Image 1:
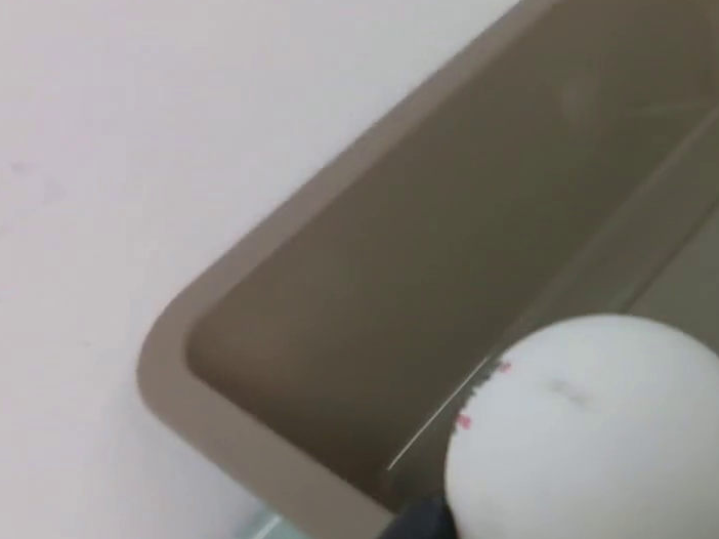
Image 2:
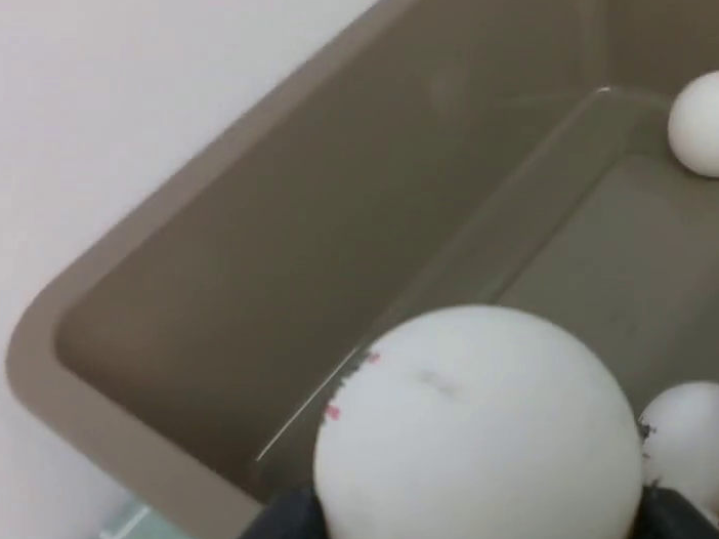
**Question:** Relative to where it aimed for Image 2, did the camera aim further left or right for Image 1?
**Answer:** left

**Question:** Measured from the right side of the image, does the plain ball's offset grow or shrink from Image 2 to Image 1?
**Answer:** shrink

